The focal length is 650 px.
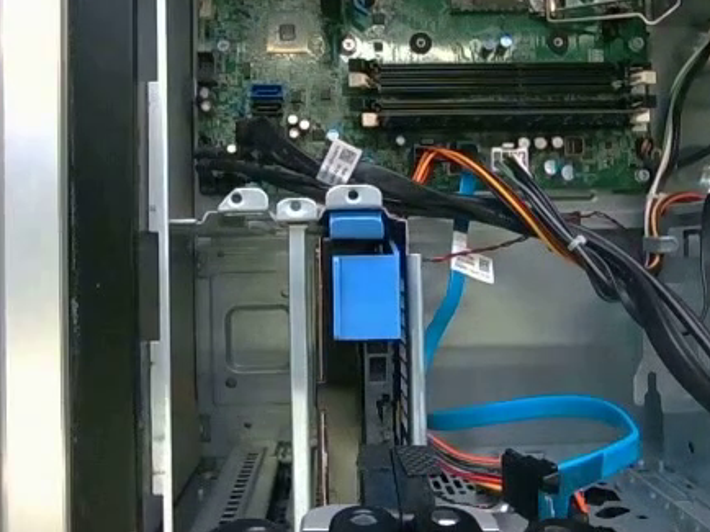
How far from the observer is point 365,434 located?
20.8 centimetres

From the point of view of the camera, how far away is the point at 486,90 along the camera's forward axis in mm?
337

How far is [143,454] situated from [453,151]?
0.195 m

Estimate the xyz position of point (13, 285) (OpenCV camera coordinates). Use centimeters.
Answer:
(-18.7, 1.1, 35.4)

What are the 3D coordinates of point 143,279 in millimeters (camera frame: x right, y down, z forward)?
(-61, 4, 187)

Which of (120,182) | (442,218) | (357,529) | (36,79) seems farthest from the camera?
(36,79)

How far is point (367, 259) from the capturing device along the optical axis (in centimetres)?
20.2

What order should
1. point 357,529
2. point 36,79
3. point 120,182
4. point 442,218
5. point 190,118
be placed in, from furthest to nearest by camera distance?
point 36,79 > point 190,118 > point 442,218 > point 120,182 > point 357,529

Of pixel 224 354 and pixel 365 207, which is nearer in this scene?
pixel 365 207

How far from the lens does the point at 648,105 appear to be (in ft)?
1.077

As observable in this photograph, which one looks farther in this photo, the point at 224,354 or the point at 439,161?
the point at 224,354

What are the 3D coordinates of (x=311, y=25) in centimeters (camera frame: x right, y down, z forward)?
(-2.3, -12.9, 33.9)

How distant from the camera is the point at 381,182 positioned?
274 mm

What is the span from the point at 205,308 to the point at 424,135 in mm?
150

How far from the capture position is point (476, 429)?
1.182 feet

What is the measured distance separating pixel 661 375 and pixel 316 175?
0.186 m

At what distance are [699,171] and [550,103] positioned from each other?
0.318 ft

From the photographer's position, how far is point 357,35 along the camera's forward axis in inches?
13.40

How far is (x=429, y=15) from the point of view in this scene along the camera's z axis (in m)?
0.342

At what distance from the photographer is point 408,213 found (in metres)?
0.290

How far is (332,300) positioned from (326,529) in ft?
0.302

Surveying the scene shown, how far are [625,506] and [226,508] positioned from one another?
18.1 cm
